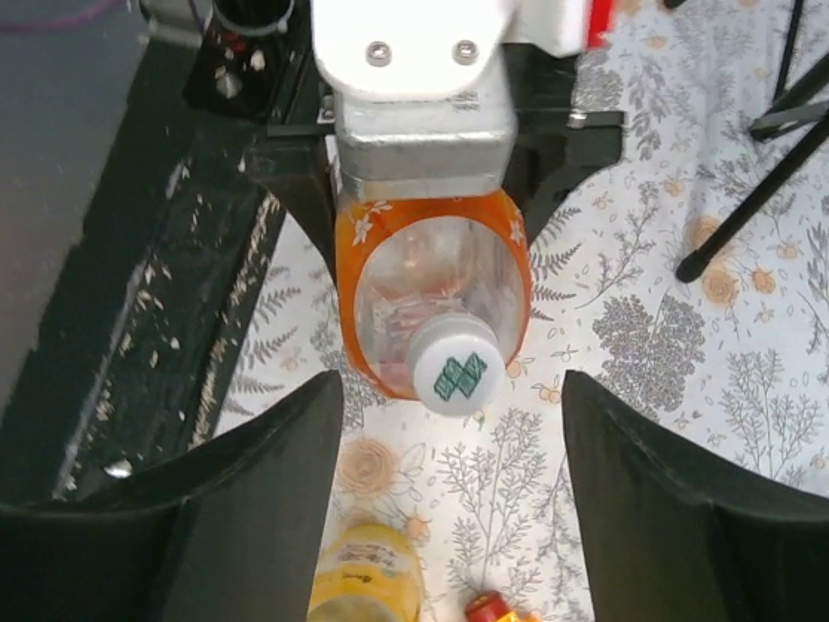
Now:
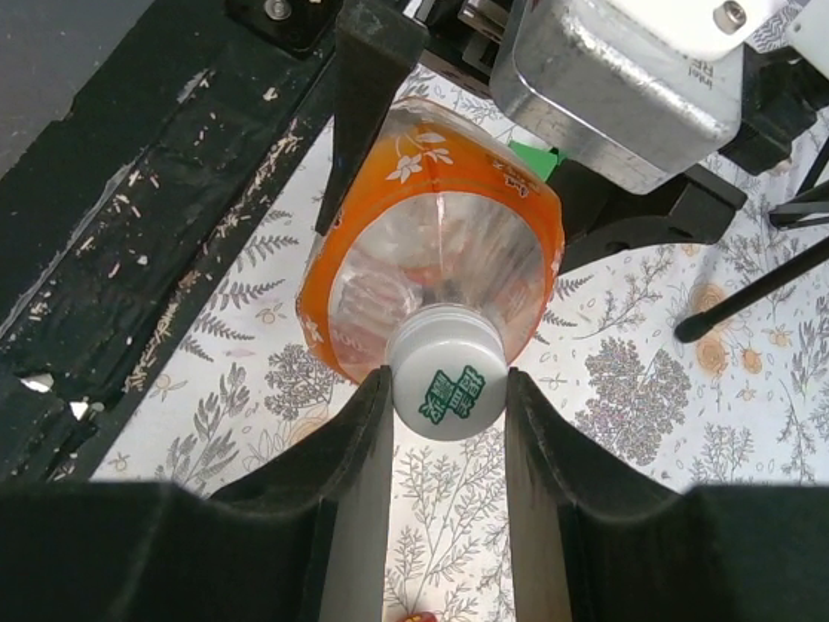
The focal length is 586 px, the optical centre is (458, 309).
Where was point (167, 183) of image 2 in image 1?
[177, 271]
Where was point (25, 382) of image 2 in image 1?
[109, 471]
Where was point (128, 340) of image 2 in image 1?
[181, 415]
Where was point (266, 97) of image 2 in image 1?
[240, 168]
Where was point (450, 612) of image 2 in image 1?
[516, 585]
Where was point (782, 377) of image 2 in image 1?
[799, 289]
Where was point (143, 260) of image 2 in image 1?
[175, 344]
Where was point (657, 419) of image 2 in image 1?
[676, 363]
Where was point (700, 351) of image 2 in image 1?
[706, 285]
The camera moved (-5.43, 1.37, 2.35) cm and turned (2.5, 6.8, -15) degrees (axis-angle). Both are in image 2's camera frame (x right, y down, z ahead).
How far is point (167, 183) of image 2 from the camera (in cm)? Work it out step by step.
In image 1: (177, 271)
Lens distortion: small
Without the rotation = (177, 271) rotated by (-2.5, -6.8, 15) degrees = (106, 210)
Parallax in x = 106 - 167 = -61 px
Pixels from centre = 106 - 458 = -352 px
Depth = (focal length * move right - pixels from centre * move ahead) / parallax = (586 * (-5.43) - (-352) * 2.35) / (-61) = (-3181.98 - (-827.2)) / (-61) = -2354.78 / (-61) = 38.6 cm
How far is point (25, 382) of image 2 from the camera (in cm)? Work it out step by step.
In image 1: (109, 471)
Lens distortion: small
Without the rotation = (109, 471) rotated by (-2.5, -6.8, 15) degrees = (-35, 399)
Parallax in x = -35 - 25 = -60 px
Pixels from centre = -35 - 458 = -493 px
Depth = (focal length * move right - pixels from centre * move ahead) / parallax = (586 * (-5.43) - (-493) * 2.35) / (-60) = (-3181.98 - (-1158.55)) / (-60) = -2023.43 / (-60) = 33.7 cm
